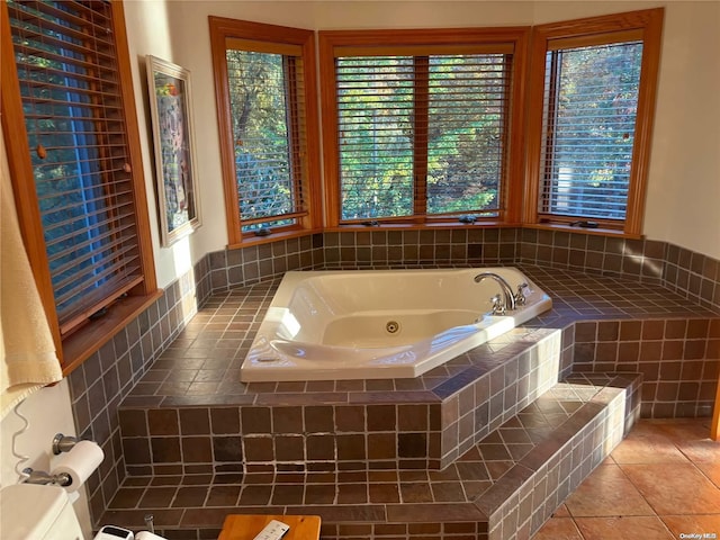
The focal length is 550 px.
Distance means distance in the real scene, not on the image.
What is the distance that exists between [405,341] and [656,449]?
4.76 feet

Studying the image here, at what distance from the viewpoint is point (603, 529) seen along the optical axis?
2.15 metres

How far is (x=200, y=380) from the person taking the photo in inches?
87.9

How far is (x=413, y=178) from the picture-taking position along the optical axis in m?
3.82

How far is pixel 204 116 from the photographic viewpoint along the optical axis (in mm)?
3100

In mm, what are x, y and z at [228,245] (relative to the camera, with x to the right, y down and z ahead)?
(-794, -147, 3359)

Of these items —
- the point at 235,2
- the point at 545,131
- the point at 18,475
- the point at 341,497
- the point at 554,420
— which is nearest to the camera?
the point at 18,475

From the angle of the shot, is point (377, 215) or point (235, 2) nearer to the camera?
point (235, 2)

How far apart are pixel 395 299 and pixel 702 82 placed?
207 cm

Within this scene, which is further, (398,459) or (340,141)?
(340,141)

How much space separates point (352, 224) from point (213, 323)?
52.5 inches

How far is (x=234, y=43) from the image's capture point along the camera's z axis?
10.3 feet

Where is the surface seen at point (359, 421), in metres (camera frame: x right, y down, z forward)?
(0.00, 0.56, 2.05)

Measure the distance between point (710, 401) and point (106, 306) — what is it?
2.95 m

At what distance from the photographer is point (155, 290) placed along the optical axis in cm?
240

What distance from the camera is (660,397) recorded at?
2.90 meters

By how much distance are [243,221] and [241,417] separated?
1664 millimetres

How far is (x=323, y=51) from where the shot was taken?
3.51 m

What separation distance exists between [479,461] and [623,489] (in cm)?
74

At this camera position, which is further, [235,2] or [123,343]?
[235,2]

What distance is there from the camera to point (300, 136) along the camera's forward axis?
359 centimetres

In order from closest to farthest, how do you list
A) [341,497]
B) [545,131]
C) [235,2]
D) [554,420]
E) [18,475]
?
1. [18,475]
2. [341,497]
3. [554,420]
4. [235,2]
5. [545,131]

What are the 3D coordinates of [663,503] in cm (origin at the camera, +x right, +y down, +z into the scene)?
(125, 96, 228)
